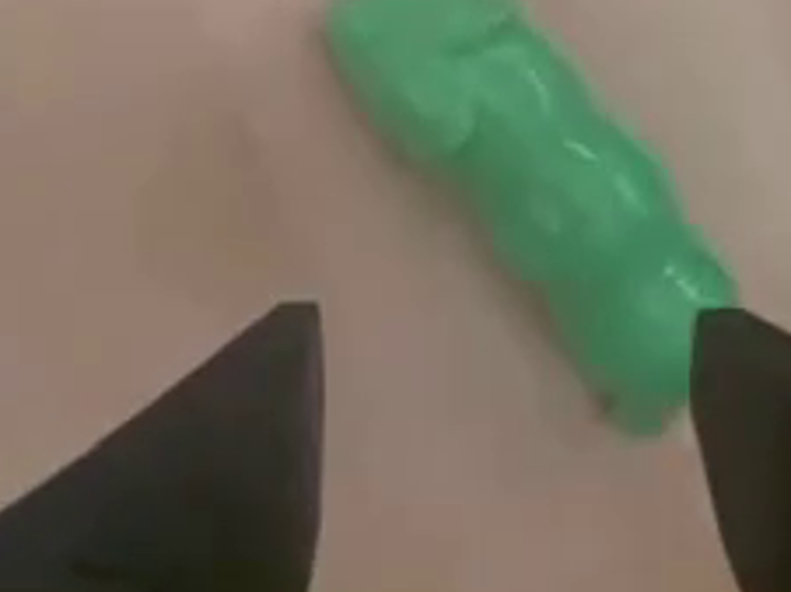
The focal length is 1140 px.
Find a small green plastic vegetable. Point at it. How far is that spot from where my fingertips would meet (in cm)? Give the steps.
Where the fingertips would meet: pixel (489, 372), depth: about 10.9 cm
Small green plastic vegetable: pixel (530, 197), depth: about 17.0 cm
Forward = object depth - fingertip depth = 17.0 - 10.9 = 6.1 cm
Right of the fingertips: about 1.2 cm
Down from the fingertips: about -1.6 cm
Total distance = sqrt(forward^2 + right^2 + down^2) = sqrt(6.1^2 + 1.2^2 + (-1.6)^2) = 6.4 cm
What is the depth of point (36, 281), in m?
0.174
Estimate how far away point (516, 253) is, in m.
0.178
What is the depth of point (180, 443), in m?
0.073
